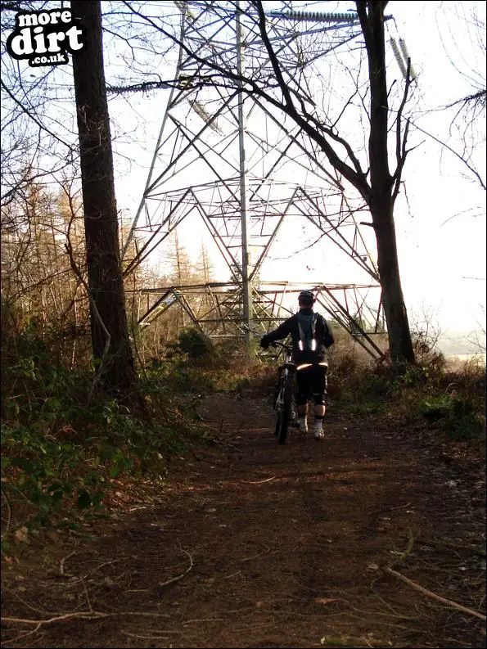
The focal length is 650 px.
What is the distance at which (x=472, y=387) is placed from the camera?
796 centimetres

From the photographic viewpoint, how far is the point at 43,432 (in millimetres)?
5266

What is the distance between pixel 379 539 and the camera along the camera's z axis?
4441 millimetres

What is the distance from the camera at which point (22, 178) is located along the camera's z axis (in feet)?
19.2

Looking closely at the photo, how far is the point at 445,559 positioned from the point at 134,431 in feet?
10.1

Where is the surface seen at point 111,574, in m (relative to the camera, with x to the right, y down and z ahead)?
(-0.79, 1.50, 3.90)

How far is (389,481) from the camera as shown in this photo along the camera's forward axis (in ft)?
19.9

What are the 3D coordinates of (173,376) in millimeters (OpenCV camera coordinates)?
(-855, 626, 7879)

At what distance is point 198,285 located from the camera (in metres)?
17.2

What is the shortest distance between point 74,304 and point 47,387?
1.65 m

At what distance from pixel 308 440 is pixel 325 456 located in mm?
1100

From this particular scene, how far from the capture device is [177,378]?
26.7 feet

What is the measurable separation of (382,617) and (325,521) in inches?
61.9

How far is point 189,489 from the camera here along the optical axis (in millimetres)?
6004

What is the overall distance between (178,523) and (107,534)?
0.60 m

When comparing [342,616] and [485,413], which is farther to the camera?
[485,413]

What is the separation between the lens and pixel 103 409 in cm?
595

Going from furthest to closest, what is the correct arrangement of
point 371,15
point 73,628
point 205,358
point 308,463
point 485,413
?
point 205,358
point 371,15
point 308,463
point 485,413
point 73,628

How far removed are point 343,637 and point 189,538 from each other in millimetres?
1732

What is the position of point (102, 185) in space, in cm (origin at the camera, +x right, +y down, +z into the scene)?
(-152, -151, 703)

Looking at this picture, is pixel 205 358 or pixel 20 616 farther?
pixel 205 358

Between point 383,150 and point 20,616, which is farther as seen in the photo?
point 383,150

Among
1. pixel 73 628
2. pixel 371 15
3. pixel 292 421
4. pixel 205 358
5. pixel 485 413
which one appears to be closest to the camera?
pixel 73 628
